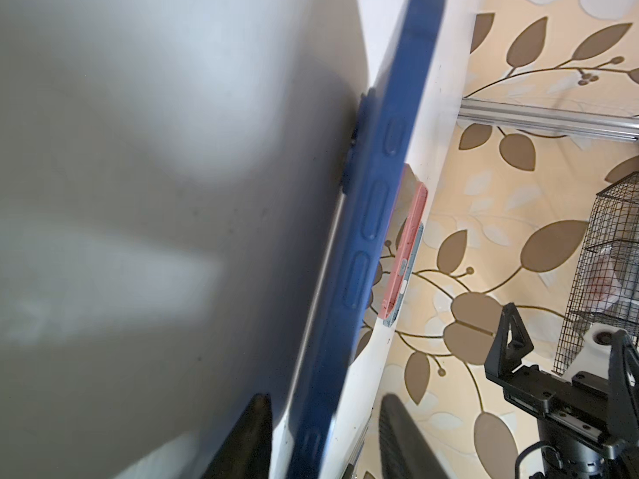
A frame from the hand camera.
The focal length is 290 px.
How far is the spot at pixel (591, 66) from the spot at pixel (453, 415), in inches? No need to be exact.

approx 28 in

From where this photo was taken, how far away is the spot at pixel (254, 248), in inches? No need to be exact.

3 in, roughly.

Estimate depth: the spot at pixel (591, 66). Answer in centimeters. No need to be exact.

Around 52 cm.

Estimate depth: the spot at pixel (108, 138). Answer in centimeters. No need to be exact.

I'd say 4 cm.

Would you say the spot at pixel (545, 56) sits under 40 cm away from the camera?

No

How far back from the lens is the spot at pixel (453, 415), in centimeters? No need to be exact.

Roughly 64 cm from the viewpoint.

